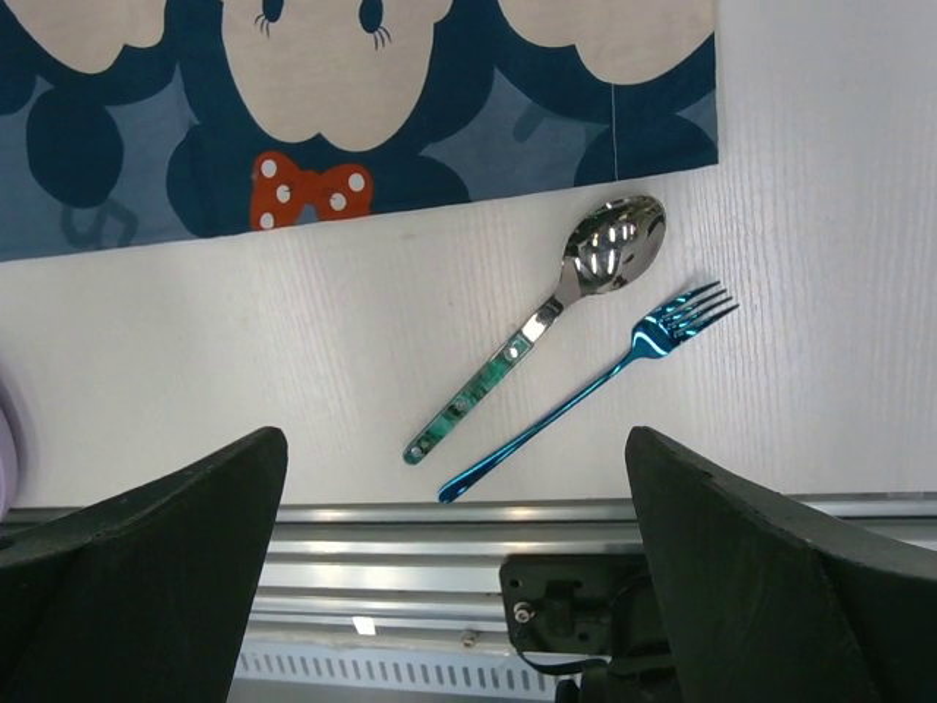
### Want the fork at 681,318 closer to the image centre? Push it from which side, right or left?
Right.

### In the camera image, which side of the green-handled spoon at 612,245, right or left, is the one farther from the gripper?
Right.

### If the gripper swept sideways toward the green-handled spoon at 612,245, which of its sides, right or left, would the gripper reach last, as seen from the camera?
Right.

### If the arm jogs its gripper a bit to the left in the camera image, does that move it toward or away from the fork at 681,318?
Away from.

